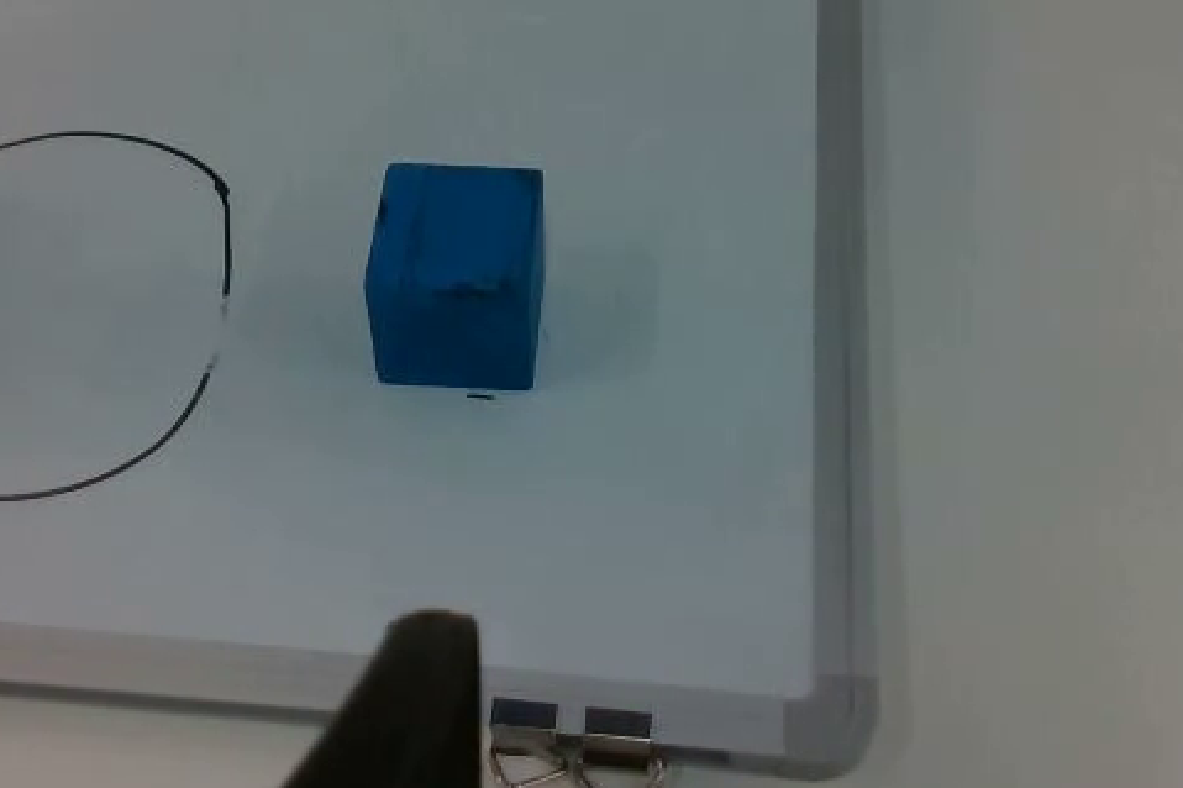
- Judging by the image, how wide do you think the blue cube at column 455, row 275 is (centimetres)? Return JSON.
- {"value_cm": 5.3}
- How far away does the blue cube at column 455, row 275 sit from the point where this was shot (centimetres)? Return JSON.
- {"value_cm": 44.1}
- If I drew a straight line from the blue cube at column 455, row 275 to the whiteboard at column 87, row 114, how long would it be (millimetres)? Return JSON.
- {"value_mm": 203}
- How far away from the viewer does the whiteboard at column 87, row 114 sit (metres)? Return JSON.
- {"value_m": 0.568}
